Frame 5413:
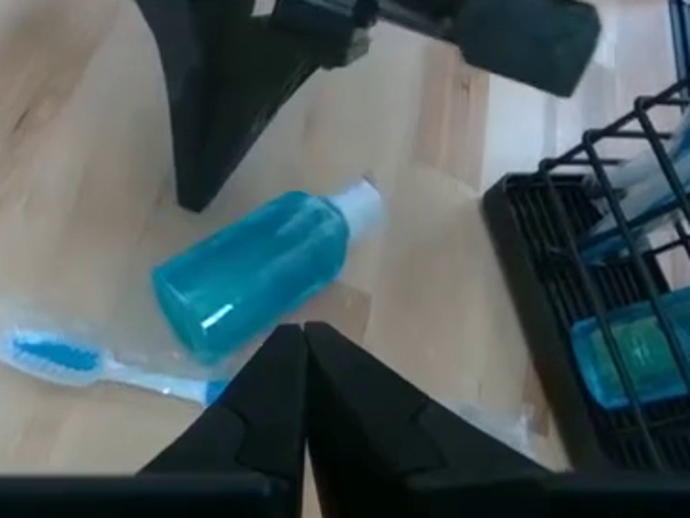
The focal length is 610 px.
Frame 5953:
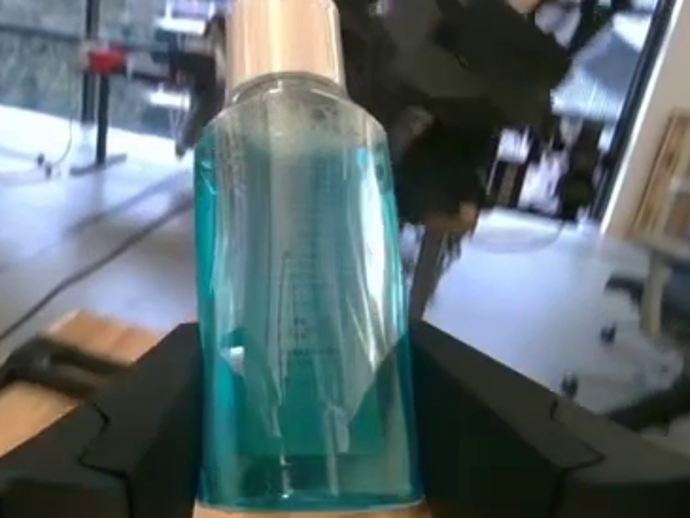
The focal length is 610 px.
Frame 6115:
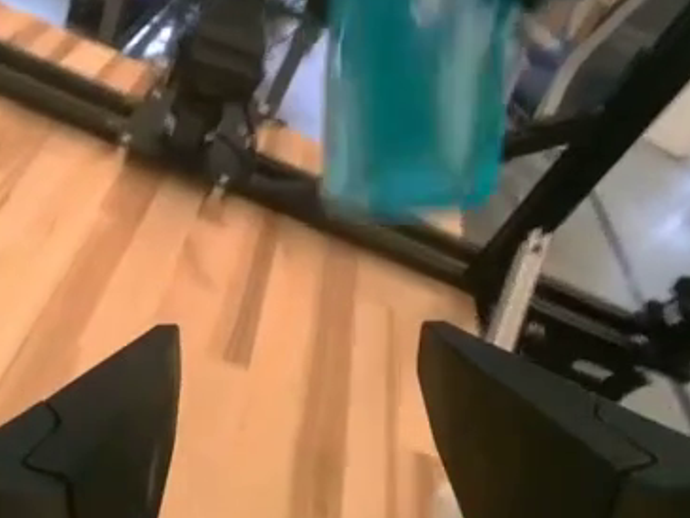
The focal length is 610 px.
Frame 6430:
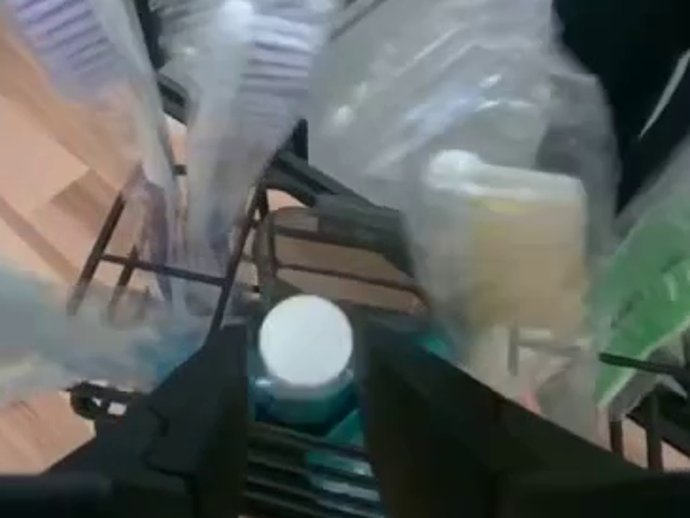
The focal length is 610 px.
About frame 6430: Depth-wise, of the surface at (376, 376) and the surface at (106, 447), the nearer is the surface at (106, 447).
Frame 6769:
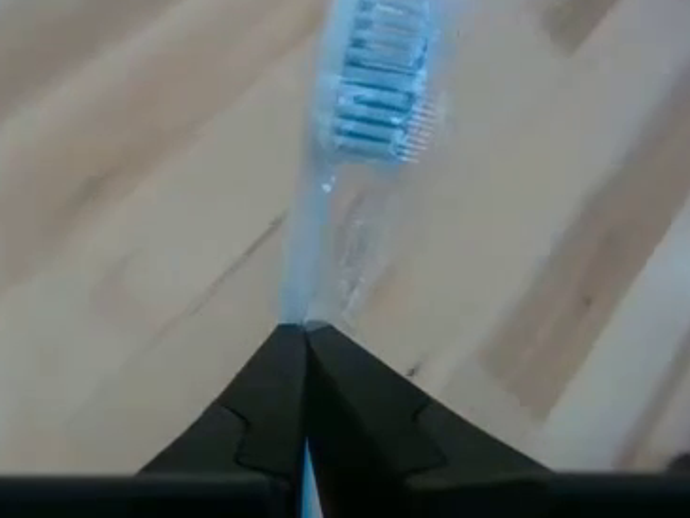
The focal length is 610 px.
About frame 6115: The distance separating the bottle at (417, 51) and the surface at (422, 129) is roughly 0.014 m.
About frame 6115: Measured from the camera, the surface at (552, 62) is 2.330 m away.
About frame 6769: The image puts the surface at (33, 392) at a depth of 0.181 m.
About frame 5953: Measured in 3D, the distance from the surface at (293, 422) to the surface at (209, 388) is 0.015 m.
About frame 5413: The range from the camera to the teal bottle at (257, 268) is 0.200 m.
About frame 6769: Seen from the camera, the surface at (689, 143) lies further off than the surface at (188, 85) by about 0.113 m.
